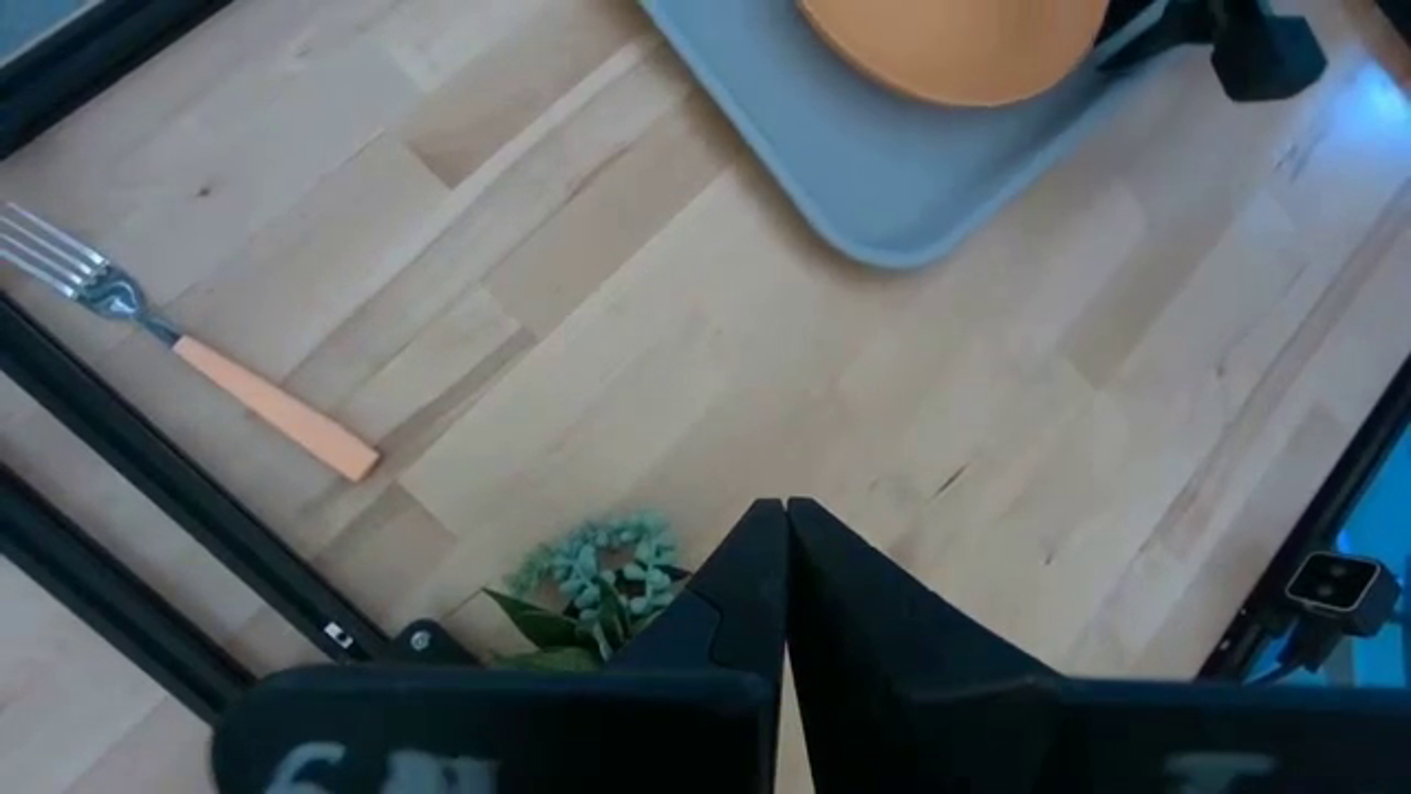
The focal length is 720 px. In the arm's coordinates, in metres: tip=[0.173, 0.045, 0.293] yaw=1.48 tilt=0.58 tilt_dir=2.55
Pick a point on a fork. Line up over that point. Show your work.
Fork: pixel (179, 340)
Spot straight below the gripper: (570, 517)
Offset right in the image ≈ -0.195 m
Offset up in the image ≈ 0.087 m
Image right, in the arm's axes = (cos(yaw), sin(yaw)) = (cos(1.48), sin(1.48)) = (0.091, 0.996)
Image up, in the arm's axes = (-sin(yaw), cos(yaw)) = (-0.996, 0.091)
Move = offset right × image right + offset up × image up = -0.195 × (0.091, 0.996) + 0.087 × (-0.996, 0.091) = (-0.104, -0.186) m
Goal = tip + move = (0.173, 0.045) + (-0.104, -0.186) = (0.069, -0.141) m
Distance to move = √((-0.104)² + (-0.186)²) = 0.213 m
Already lined up (within 0.02 m)? 0.213 ≥ 0.02, so no
